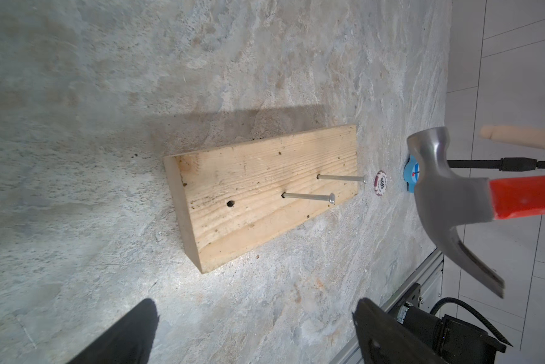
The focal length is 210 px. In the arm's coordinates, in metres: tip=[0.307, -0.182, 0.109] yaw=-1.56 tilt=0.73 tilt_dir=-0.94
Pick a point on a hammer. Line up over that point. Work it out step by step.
Hammer: at (455, 200)
Going straight down, the gripper lands at: (206, 260)
Offset right in the image ≈ 0.126 m
Offset up in the image ≈ 0.039 m
Image right, in the arm's axes = (cos(yaw), sin(yaw)) = (cos(-1.56), sin(-1.56)) = (0.011, -1.000)
Image up, in the arm's axes = (-sin(yaw), cos(yaw)) = (1.000, 0.011)
Move = offset right * image right + offset up * image up = 0.126 * (0.011, -1.000) + 0.039 * (1.000, 0.011) = (0.040, -0.126) m
New position = tip + move = (0.307, -0.182) + (0.040, -0.126) = (0.347, -0.308) m
Length of the move = sqrt(0.040^2 + (-0.126)^2) = 0.132 m
Lined up before moving (within 0.02 m)? 0.132 >= 0.02, so no
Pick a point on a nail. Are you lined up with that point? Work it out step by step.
Nail: at (361, 179)
Going straight down, the gripper lands at: (206, 260)
Offset right in the image ≈ 0.147 m
Offset up in the image ≈ 0.049 m
Image right, in the arm's axes = (cos(yaw), sin(yaw)) = (cos(-1.56), sin(-1.56)) = (0.011, -1.000)
Image up, in the arm's axes = (-sin(yaw), cos(yaw)) = (1.000, 0.011)
Move = offset right * image right + offset up * image up = 0.147 * (0.011, -1.000) + 0.049 * (1.000, 0.011) = (0.051, -0.146) m
New position = tip + move = (0.307, -0.182) + (0.051, -0.146) = (0.358, -0.328) m
Length of the move = sqrt(0.051^2 + (-0.146)^2) = 0.155 m
Lined up (within 0.02 m)? 0.155 >= 0.02, so no
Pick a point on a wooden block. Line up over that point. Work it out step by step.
Wooden block: at (245, 173)
Going straight down, the gripper lands at: (206, 260)
Offset right in the image ≈ 0.031 m
Offset up in the image ≈ 0.055 m
Image right, in the arm's axes = (cos(yaw), sin(yaw)) = (cos(-1.56), sin(-1.56)) = (0.011, -1.000)
Image up, in the arm's axes = (-sin(yaw), cos(yaw)) = (1.000, 0.011)
Move = offset right * image right + offset up * image up = 0.031 * (0.011, -1.000) + 0.055 * (1.000, 0.011) = (0.055, -0.030) m
New position = tip + move = (0.307, -0.182) + (0.055, -0.030) = (0.362, -0.212) m
Length of the move = sqrt(0.055^2 + (-0.030)^2) = 0.063 m
Lined up before moving (within 0.02 m)? 0.063 >= 0.02, so no
